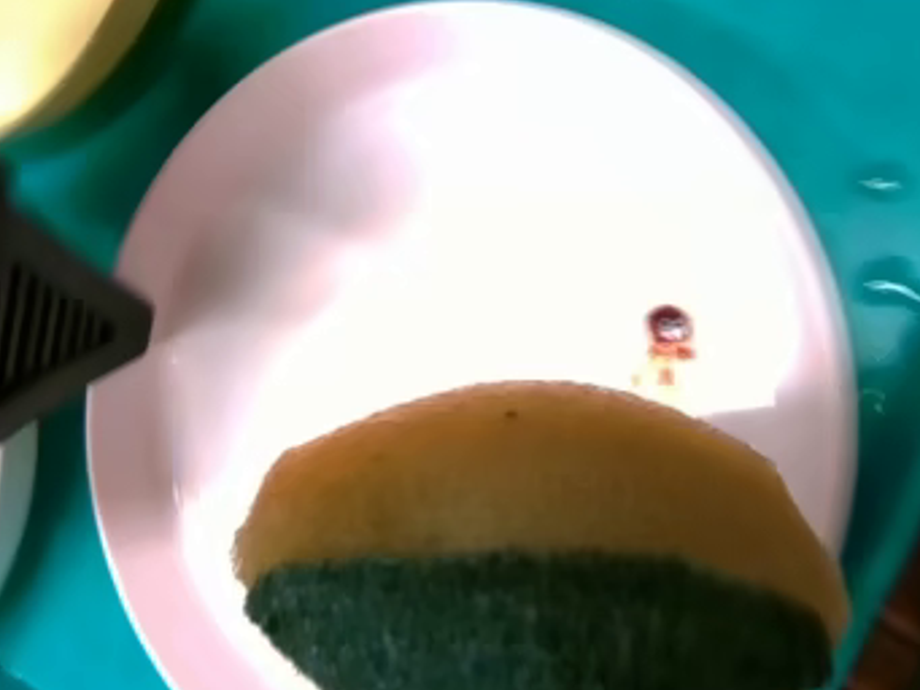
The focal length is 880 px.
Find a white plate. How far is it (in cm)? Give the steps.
Pixel: (468, 184)
Edge pixels: (112, 564), (776, 171)
Size in the image = √((776 − 112)² + (564 − 171)²) = 772 px
Real size ≈ 18.6 cm
Distance = focal length × real size / size in the image = 880 × 18.6 / 772 = 21.2 cm
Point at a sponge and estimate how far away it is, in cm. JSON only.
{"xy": [538, 575], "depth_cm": 6.6}
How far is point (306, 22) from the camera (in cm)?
22.5
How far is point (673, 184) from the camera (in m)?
0.19
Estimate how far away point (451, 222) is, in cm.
20.7
